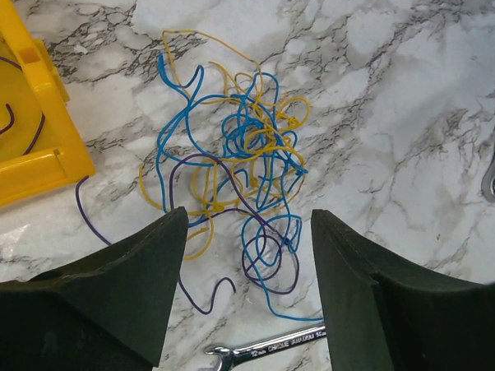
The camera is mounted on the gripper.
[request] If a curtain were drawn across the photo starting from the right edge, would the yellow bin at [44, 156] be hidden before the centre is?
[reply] no
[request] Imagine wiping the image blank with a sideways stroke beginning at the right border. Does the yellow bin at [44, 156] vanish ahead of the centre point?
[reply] no
